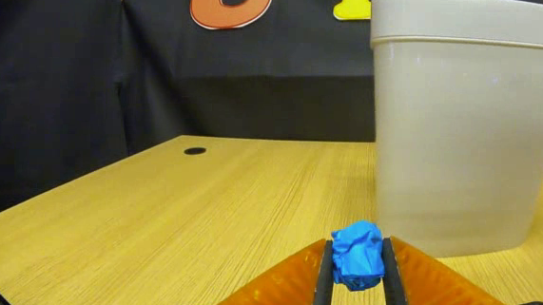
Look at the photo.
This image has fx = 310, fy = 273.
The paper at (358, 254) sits 126 millimetres from the camera.
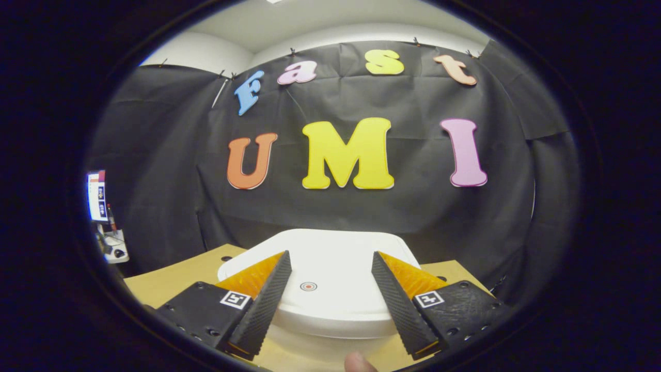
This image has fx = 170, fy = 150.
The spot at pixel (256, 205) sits 701 millimetres from the camera.
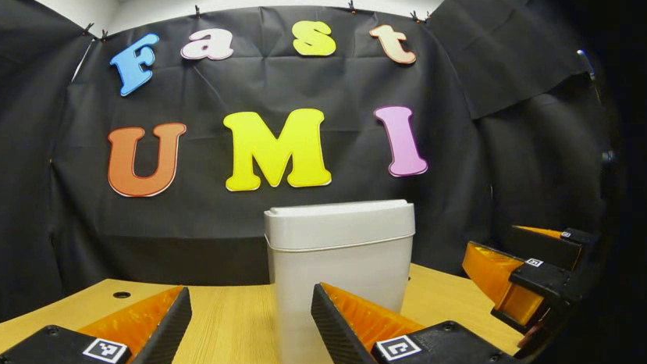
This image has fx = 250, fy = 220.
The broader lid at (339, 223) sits 257 millimetres from the camera.
